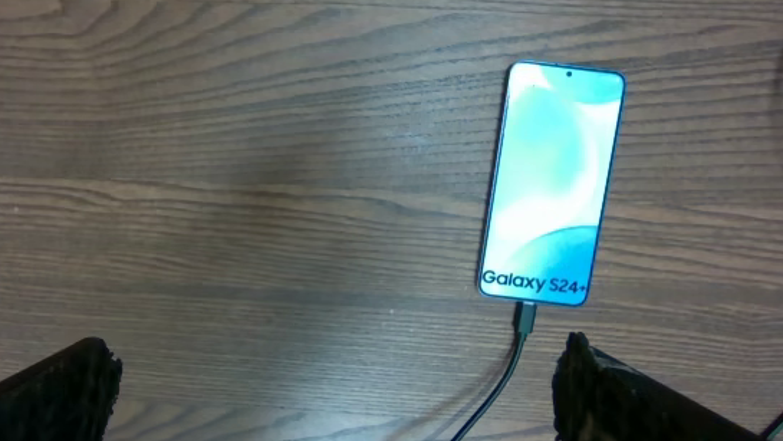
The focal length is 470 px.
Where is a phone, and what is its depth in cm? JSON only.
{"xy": [562, 101], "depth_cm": 30.2}
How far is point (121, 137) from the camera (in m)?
0.320
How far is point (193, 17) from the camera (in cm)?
31.0
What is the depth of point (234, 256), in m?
0.327
